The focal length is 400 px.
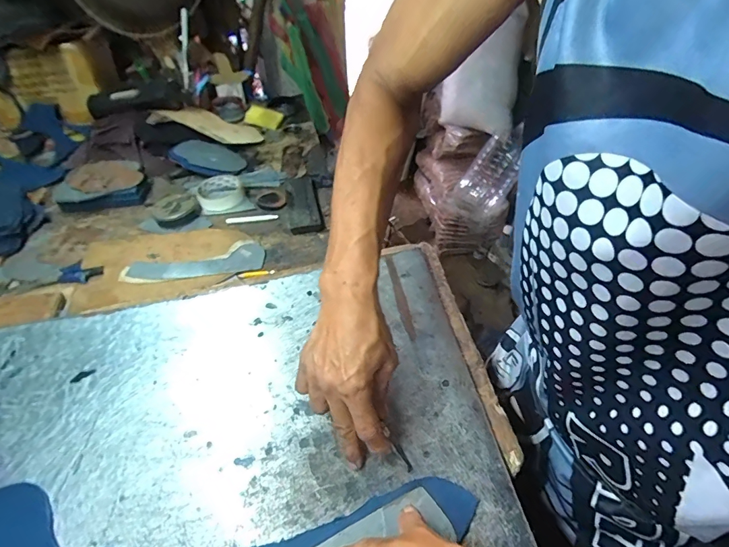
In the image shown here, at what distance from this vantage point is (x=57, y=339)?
52.2 centimetres

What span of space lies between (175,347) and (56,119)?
777mm

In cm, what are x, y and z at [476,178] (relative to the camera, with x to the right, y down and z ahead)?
(47.1, -40.1, 170.0)

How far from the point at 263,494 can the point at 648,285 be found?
1.175 ft

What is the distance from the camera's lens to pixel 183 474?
398mm

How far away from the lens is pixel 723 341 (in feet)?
0.67

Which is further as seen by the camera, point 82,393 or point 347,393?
point 82,393

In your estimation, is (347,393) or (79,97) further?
(79,97)

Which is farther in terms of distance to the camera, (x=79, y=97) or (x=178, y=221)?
(x=79, y=97)

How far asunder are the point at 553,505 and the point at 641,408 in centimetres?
23.1

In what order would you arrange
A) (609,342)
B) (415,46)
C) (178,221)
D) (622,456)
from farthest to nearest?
(178,221), (415,46), (622,456), (609,342)

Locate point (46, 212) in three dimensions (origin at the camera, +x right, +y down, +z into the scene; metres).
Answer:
(-0.611, -0.117, 0.777)

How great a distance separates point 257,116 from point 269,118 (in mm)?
28

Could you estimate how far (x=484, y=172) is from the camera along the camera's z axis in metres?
1.70

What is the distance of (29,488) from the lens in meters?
0.40

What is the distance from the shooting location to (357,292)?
0.36 metres

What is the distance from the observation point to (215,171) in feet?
2.85

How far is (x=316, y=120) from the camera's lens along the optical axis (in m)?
1.02

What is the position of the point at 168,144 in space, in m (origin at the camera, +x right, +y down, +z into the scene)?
(-0.436, -0.288, 0.902)

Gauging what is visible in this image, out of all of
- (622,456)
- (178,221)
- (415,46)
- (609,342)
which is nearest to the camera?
(609,342)

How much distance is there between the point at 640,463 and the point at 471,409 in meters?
0.16

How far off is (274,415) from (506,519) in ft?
0.79

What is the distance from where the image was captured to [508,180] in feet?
5.64
